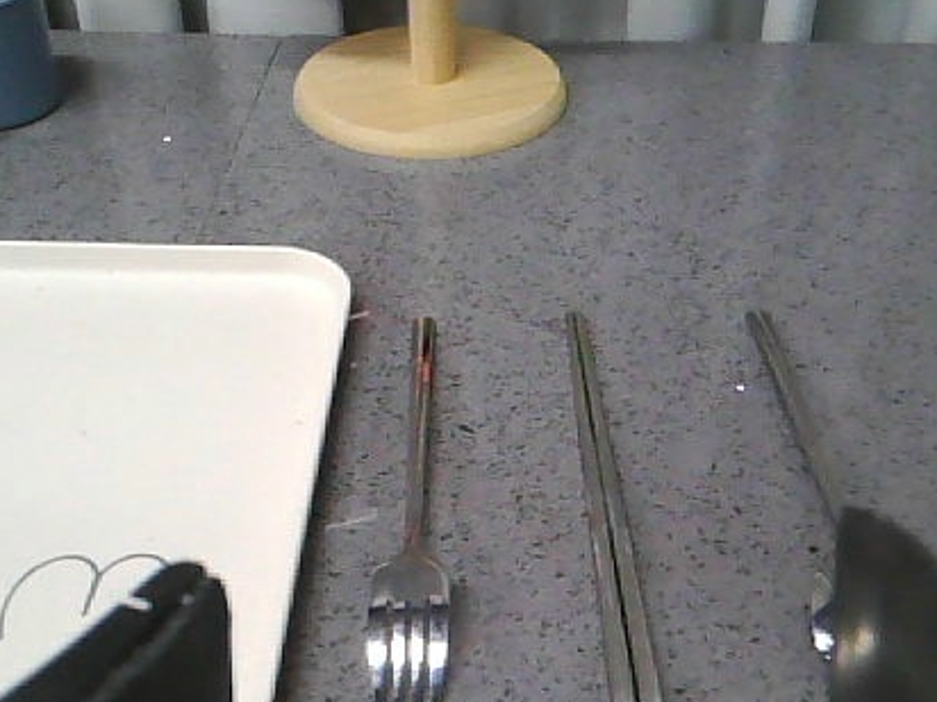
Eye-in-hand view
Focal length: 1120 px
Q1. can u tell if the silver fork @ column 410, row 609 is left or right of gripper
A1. Left.

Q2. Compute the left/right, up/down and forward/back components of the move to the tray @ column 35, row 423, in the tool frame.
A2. Left by 0.175 metres, then down by 0.101 metres, then forward by 0.262 metres.

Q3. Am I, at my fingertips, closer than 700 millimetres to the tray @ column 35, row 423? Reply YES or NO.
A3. YES.

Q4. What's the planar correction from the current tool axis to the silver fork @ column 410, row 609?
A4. Left by 0.036 metres, then down by 0.124 metres.

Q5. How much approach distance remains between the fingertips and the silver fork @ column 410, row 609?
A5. Roughly 0.184 metres.

